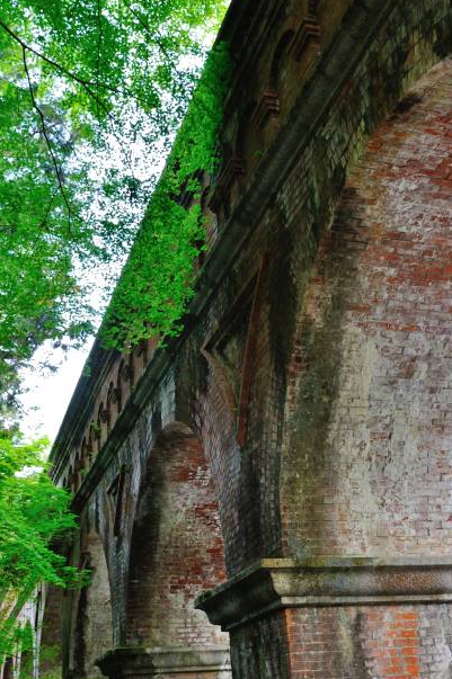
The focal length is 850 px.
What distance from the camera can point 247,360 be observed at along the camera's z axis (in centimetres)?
753

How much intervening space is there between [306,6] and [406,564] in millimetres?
4478

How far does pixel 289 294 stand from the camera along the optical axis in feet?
22.5

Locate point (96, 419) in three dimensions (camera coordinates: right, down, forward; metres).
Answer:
(-2.44, 1.51, 16.14)

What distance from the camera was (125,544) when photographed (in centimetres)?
1224

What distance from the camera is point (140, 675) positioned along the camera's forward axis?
11.4 metres

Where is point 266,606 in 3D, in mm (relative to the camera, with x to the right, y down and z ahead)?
(319, 2098, 6642)

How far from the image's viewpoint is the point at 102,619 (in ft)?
54.1

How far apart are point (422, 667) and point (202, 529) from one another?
5441 mm

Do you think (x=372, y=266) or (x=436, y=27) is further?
(x=372, y=266)

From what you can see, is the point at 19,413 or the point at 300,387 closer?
the point at 300,387

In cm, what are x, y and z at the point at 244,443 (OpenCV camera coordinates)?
(16, 92, 757)

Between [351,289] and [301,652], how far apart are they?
9.09 ft

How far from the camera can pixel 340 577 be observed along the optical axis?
6579 mm

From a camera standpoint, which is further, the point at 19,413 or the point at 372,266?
the point at 19,413

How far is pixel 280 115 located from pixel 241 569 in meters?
3.95

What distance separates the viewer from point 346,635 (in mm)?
6508

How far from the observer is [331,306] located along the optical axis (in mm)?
6605

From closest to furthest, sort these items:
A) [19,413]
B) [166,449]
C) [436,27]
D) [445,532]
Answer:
[436,27] < [445,532] < [166,449] < [19,413]

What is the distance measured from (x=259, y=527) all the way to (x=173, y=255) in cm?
259

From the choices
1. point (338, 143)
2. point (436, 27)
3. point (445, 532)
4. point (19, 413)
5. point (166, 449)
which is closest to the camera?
point (436, 27)

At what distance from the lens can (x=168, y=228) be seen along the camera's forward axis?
779cm

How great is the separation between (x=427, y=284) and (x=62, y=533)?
41.1 ft
